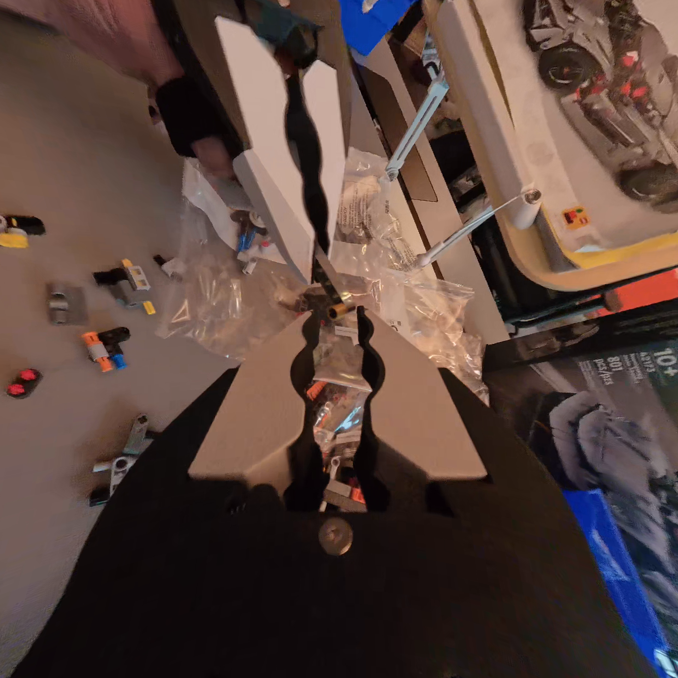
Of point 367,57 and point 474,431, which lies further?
point 367,57

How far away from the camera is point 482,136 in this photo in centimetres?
24.3

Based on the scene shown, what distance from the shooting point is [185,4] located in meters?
0.093

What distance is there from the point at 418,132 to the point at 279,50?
27.1cm

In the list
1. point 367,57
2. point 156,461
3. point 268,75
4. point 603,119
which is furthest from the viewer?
point 367,57

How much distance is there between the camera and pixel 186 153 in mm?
133

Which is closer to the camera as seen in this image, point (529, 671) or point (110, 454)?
point (529, 671)

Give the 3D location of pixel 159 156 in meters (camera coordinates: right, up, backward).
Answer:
(-0.147, 0.149, -0.232)

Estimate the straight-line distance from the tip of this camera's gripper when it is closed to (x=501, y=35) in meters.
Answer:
0.272

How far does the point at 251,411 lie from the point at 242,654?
1.86 inches

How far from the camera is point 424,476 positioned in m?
0.063

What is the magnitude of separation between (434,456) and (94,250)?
0.238 metres

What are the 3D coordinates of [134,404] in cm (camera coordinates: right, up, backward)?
(-13.0, -4.2, -18.1)

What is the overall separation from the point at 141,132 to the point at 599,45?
36.4cm

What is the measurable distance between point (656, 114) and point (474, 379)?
275 millimetres

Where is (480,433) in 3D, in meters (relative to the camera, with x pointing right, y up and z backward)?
(0.036, -0.024, -0.072)

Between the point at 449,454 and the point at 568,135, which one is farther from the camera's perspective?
the point at 568,135

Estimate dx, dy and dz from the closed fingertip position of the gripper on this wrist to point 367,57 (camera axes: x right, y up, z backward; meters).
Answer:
(0.050, 0.494, -0.360)

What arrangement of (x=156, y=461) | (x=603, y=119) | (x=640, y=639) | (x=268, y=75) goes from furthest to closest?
(x=640, y=639) > (x=603, y=119) > (x=268, y=75) > (x=156, y=461)

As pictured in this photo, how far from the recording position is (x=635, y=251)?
0.696 feet

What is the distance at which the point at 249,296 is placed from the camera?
0.812 feet

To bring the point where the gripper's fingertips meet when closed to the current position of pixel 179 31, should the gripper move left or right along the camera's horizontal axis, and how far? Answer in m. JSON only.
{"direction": "left", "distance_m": 0.054}

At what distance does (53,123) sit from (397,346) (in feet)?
0.912

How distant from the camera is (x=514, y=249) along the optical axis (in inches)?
9.27

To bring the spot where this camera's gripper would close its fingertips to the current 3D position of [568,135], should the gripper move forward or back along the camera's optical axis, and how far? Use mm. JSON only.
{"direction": "forward", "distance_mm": 70}

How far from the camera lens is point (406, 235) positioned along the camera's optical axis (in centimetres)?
42.6

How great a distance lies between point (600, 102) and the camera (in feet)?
0.723
